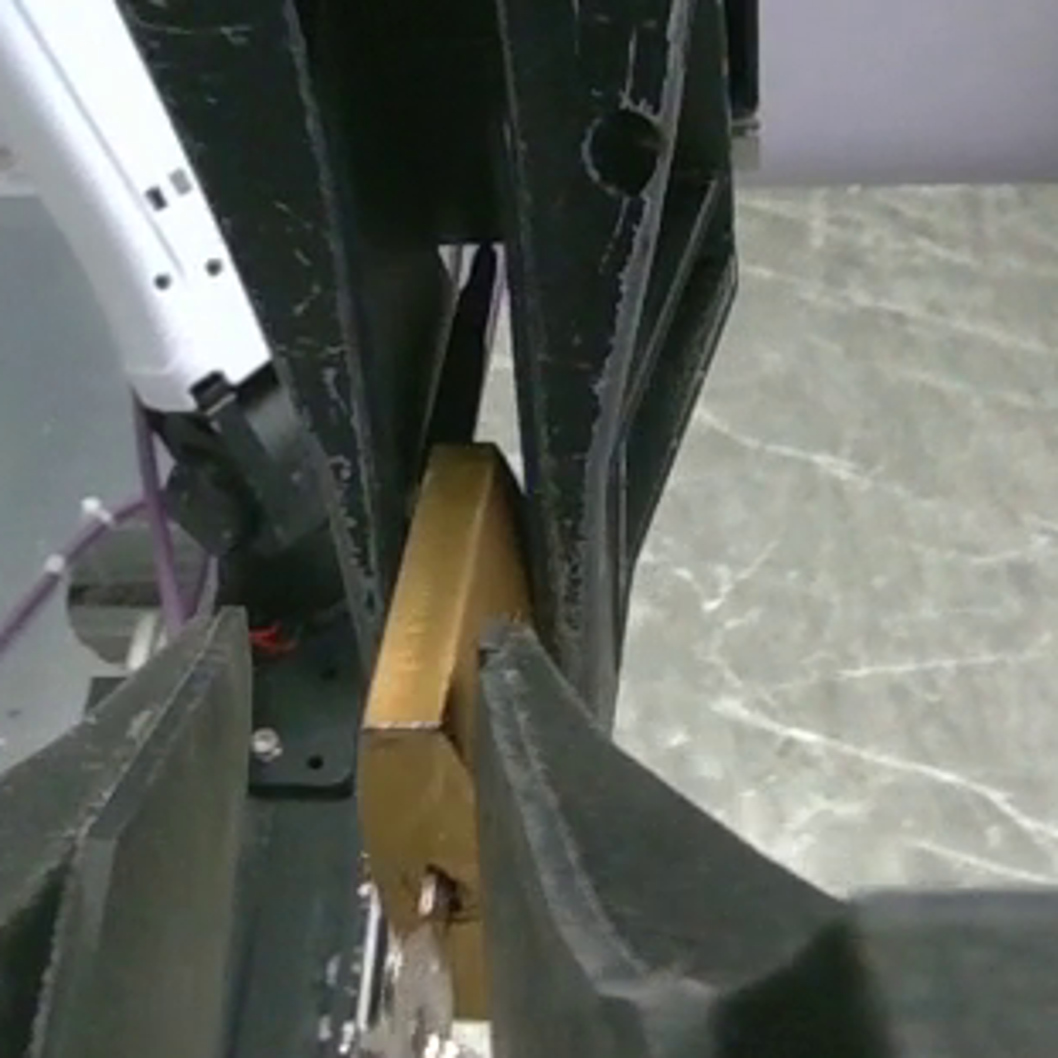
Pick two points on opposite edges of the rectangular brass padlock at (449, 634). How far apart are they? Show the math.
True size ~ 5.4 cm
Opposite edges: (420, 917), (469, 447)
Size in the image = sqrt((469 - 420)**2 + (917 - 447)**2) = 473 px
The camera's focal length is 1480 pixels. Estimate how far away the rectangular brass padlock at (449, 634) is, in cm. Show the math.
Depth = focal length * true size / size in the image = 1480 * 5.4 / 473 = 16.9 cm
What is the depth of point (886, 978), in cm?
3.2
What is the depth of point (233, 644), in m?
0.138
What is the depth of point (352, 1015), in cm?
51.9
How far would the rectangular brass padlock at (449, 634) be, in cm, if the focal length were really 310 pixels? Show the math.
Depth = focal length * true size / size in the image = 310 * 5.4 / 473 = 3.5 cm
